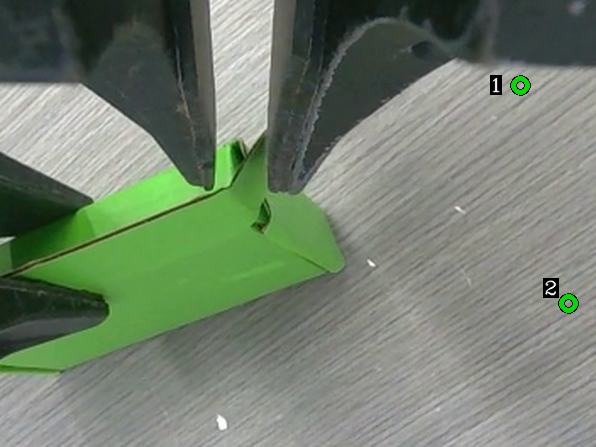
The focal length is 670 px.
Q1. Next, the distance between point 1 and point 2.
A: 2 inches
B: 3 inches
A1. B

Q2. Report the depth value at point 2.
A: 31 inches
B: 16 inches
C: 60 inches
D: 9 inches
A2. D

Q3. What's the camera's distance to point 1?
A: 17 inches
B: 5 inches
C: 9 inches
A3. C

